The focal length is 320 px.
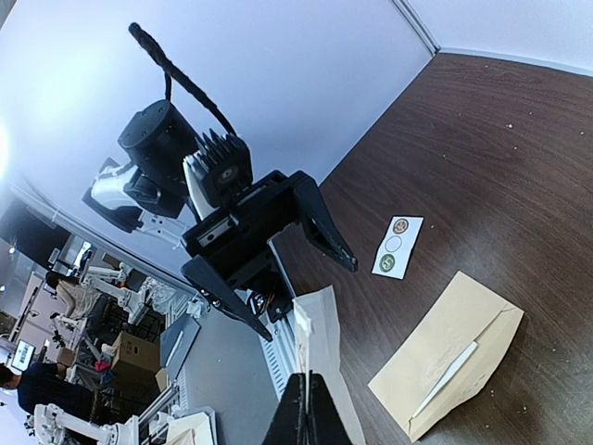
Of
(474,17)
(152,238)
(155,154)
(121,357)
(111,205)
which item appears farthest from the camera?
(121,357)

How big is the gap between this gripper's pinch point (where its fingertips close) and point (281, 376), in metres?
0.52

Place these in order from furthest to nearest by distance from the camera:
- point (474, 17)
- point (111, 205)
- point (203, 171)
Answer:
point (474, 17) > point (111, 205) > point (203, 171)

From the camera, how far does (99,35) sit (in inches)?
20.46

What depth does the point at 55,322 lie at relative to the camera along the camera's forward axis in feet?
9.71

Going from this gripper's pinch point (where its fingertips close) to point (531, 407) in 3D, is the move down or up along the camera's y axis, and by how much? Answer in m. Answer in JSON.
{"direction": "down", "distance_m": 0.158}

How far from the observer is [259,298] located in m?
0.70

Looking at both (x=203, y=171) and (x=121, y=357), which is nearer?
(x=203, y=171)

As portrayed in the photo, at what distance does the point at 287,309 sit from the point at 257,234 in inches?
16.79

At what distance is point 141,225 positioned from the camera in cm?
53.1

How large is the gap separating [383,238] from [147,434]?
94.2 cm

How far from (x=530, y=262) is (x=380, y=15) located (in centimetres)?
70.9

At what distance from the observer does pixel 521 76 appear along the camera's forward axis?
0.48 meters

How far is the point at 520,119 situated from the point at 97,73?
0.87 metres

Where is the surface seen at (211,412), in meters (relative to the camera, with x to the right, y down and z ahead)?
(-0.209, 0.448, 0.623)

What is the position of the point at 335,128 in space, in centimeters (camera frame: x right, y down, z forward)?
(9.3, -24.5, 81.1)

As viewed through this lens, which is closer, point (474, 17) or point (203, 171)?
point (203, 171)

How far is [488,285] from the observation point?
14.60 inches

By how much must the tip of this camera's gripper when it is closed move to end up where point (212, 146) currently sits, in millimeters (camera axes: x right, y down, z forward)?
(-52, -97, 79)

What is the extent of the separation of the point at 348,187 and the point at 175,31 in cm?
54.0

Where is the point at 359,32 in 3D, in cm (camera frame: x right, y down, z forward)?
(15.1, -48.6, 70.8)

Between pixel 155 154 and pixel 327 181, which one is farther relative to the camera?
pixel 327 181

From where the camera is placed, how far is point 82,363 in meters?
2.62

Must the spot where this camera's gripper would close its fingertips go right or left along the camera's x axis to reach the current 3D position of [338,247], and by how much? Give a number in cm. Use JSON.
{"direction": "right", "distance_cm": 2.5}

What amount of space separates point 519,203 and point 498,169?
0.08 metres

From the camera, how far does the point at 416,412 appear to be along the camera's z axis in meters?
0.34

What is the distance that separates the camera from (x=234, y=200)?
24.0 centimetres
